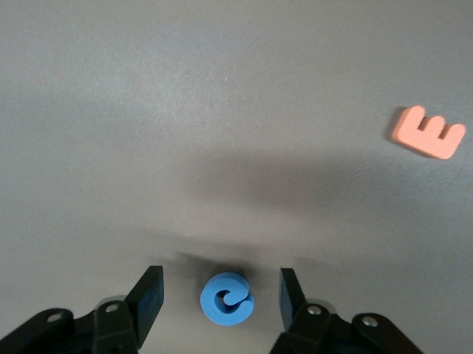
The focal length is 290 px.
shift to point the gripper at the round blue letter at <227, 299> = right: 0.003 metres, then down: 0.012 metres
